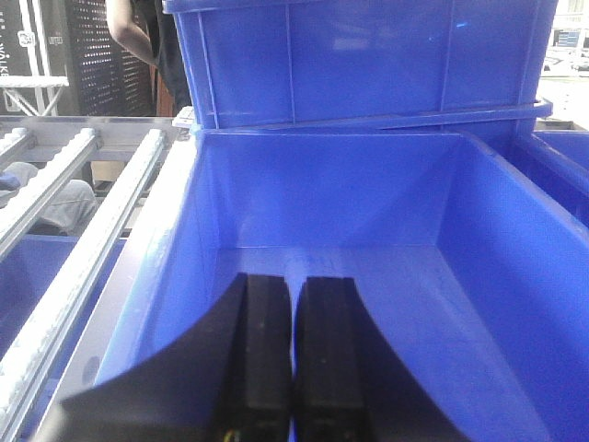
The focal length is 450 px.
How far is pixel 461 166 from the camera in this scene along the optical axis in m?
0.572

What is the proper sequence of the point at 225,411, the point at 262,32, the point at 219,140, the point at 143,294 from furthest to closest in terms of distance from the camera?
the point at 219,140 > the point at 262,32 > the point at 143,294 > the point at 225,411

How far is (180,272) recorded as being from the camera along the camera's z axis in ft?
1.241

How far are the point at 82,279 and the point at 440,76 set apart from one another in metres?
0.518

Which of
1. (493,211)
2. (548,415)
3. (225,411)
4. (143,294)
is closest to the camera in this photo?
(225,411)

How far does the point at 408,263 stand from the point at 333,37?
0.304 m

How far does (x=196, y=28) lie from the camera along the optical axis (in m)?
0.520

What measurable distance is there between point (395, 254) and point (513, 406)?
243 mm

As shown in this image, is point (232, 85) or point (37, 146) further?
point (37, 146)

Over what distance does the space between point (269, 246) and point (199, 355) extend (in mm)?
555

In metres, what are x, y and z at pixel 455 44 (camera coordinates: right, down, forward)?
(0.205, -0.188, 0.553)

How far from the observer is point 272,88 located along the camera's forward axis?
56.0 centimetres

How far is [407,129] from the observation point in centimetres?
59.3

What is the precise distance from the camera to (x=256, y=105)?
1.862ft

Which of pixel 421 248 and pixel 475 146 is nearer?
pixel 475 146

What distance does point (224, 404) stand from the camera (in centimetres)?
6.9

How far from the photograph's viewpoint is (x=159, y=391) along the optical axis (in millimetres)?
67

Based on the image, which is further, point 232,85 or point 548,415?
point 232,85

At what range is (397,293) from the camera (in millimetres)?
555

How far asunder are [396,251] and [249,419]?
1.902 ft

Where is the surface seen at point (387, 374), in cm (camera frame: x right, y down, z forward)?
(1.8, 3.0, 8.0)

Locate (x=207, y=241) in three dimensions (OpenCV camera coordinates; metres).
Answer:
(-0.091, 0.048, 0.535)

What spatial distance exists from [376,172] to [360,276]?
0.136 meters
